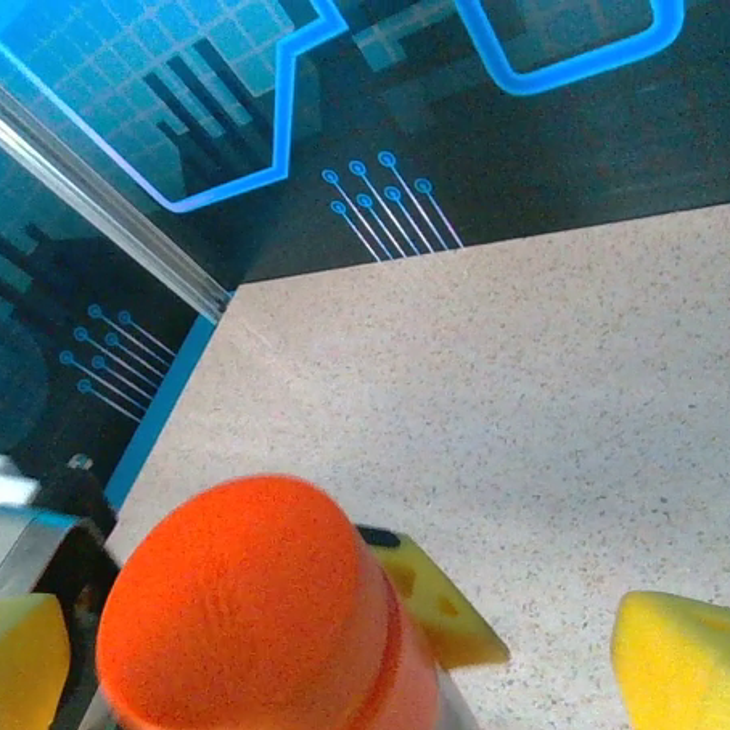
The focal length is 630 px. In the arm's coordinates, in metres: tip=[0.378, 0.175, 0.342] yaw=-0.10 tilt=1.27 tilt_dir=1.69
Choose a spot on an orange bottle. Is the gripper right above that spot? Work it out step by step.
Orange bottle: at (259, 643)
Spot straight below the gripper: (348, 632)
Gap right in the picture ≈ -0.012 m
Gap up in the picture ≈ -0.001 m
Picture right, in the arm's axes = (cos(yaw), sin(yaw)) = (cos(-0.10), sin(-0.10)) = (0.995, -0.100)
Picture up, in the arm's axes = (-sin(yaw), cos(yaw)) = (0.100, 0.995)
Move = gap right × picture right + gap up × picture up = -0.012 × (0.995, -0.100) + (-0.001) × (0.100, 0.995) = (-0.012, 0.000) m
Target = tip + move = (0.378, 0.175) + (-0.012, 0.000) = (0.366, 0.175) m
Length of the move = √((-0.012)² + 0.000²) = 0.012 m
Lined up (within 0.02 m)? 0.012 < 0.02, so yes
